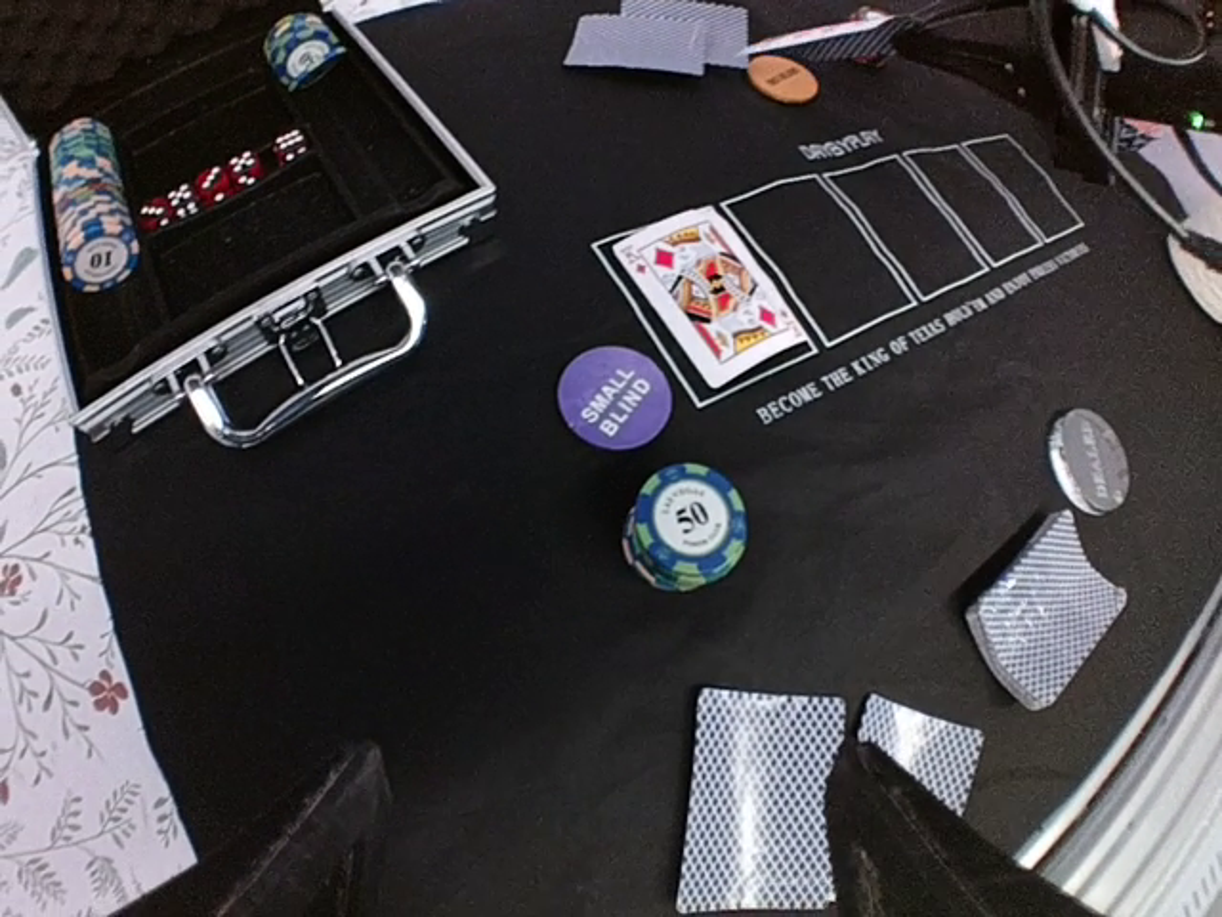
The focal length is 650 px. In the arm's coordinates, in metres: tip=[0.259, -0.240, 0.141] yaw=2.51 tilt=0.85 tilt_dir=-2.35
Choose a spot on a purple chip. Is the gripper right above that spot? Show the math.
Purple chip: at (613, 392)
Spot straight below the gripper: (548, 740)
Gap right in the image ≈ 0.023 m
Gap up in the image ≈ 0.137 m
Image right, in the arm's axes = (cos(yaw), sin(yaw)) = (cos(2.51), sin(2.51)) = (-0.807, 0.590)
Image up, in the arm's axes = (-sin(yaw), cos(yaw)) = (-0.590, -0.807)
Move = gap right · image right + gap up · image up = 0.023 · (-0.807, 0.590) + 0.137 · (-0.590, -0.807) = (-0.099, -0.097) m
Goal = tip + move = (0.259, -0.240) + (-0.099, -0.097) = (0.160, -0.337) m
Length of the move = √((-0.099)² + (-0.097)²) = 0.139 m
Lined up (within 0.02 m)? 0.139 ≥ 0.02, so no
